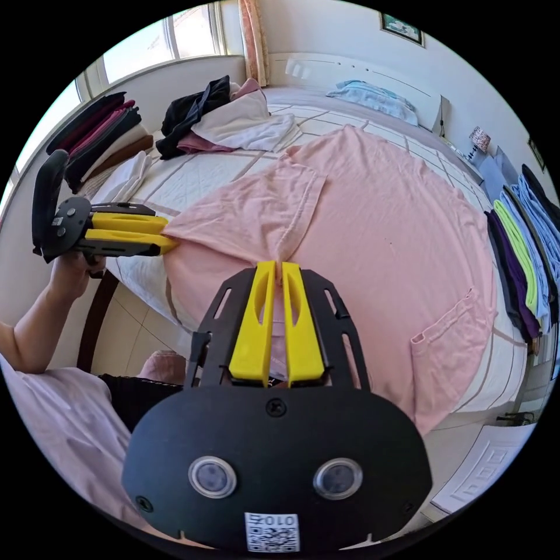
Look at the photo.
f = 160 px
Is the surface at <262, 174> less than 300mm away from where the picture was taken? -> Yes.
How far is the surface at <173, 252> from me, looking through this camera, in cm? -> 19.1cm.
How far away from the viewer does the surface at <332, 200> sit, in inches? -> 8.0in.
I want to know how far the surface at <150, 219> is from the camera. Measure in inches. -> 6.3in.
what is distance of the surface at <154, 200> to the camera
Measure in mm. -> 231mm.
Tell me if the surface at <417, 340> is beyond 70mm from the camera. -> Yes.
